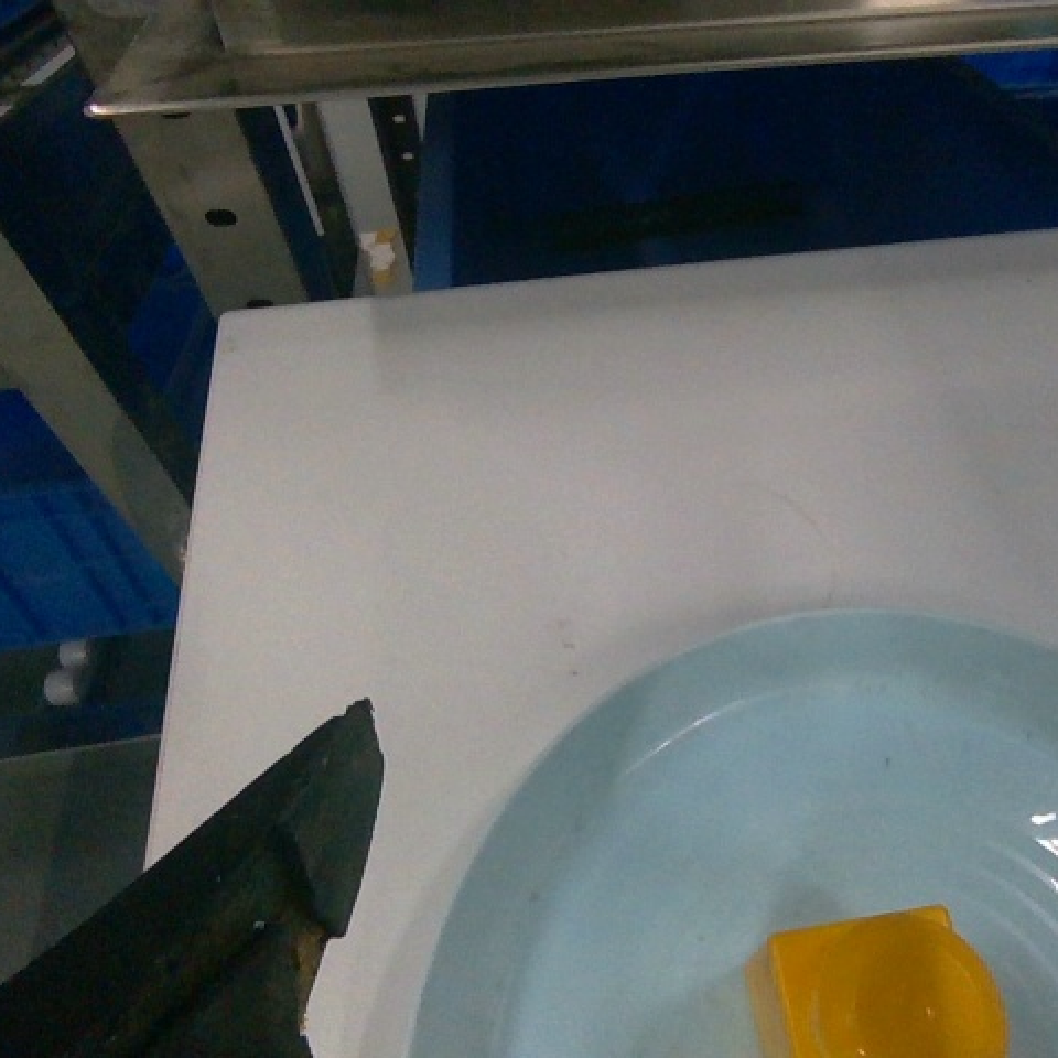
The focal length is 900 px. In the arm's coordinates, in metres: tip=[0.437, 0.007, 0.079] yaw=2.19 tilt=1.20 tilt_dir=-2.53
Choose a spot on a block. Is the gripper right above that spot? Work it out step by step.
Block: pixel (882, 995)
Where the gripper would land: (709, 963)
Error right in the image ≈ 0.022 m
Error up in the image ≈ -0.018 m
Image right, in the arm's axes = (cos(yaw), sin(yaw)) = (cos(2.19), sin(2.19)) = (-0.580, 0.814)
Image up, in the arm's axes = (-sin(yaw), cos(yaw)) = (-0.814, -0.580)
Move = error right · image right + error up · image up = 0.022 · (-0.580, 0.814) + (-0.018) · (-0.814, -0.580) = (0.002, 0.028) m
Target = tip + move = (0.437, 0.007) + (0.002, 0.028) = (0.439, 0.035) m
Distance to move = √(0.002² + 0.028²) = 0.028 m
Lined up (within 0.02 m)? 0.028 ≥ 0.02, so no
